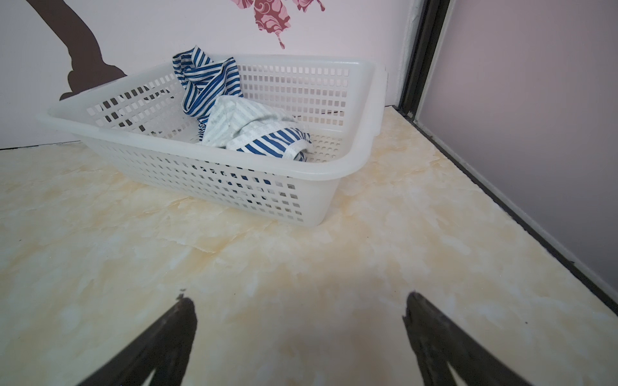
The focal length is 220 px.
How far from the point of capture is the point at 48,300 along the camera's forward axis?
192mm

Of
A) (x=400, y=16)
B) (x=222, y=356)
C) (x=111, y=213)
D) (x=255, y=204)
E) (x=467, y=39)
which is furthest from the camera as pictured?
(x=400, y=16)

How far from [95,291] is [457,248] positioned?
338 mm

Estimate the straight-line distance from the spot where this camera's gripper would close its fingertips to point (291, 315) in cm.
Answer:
9.2

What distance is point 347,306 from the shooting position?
0.575ft

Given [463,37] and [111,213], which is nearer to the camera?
[111,213]

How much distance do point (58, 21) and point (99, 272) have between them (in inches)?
15.88

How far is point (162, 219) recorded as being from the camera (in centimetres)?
25.4

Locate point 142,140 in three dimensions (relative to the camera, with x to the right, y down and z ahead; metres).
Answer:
(-0.130, -0.034, 0.178)

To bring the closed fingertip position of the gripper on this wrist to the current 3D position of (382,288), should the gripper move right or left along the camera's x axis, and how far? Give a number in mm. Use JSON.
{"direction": "right", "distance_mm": 70}

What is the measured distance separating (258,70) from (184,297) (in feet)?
1.081

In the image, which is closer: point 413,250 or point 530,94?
point 413,250

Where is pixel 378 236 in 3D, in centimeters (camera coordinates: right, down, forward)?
(7.9, 5.0, 22.1)

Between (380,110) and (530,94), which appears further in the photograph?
(530,94)

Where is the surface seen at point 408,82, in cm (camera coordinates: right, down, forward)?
(22.6, -20.0, 45.4)

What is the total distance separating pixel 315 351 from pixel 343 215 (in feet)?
0.409

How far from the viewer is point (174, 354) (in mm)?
81

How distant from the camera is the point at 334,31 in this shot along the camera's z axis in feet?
1.332

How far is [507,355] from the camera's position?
0.483ft

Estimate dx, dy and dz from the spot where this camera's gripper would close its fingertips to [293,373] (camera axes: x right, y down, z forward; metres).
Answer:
(-0.004, 0.070, 0.052)

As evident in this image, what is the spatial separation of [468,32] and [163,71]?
491 mm

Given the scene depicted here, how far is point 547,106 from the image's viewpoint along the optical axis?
254 mm

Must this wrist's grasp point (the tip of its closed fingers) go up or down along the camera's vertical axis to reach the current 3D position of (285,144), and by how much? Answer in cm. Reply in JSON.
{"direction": "up", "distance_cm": 9.1}

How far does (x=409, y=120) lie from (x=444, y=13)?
0.175m

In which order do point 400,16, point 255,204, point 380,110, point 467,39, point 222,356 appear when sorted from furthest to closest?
point 400,16, point 467,39, point 255,204, point 380,110, point 222,356

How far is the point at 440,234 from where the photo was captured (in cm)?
21.9

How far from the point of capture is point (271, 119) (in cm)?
24.8
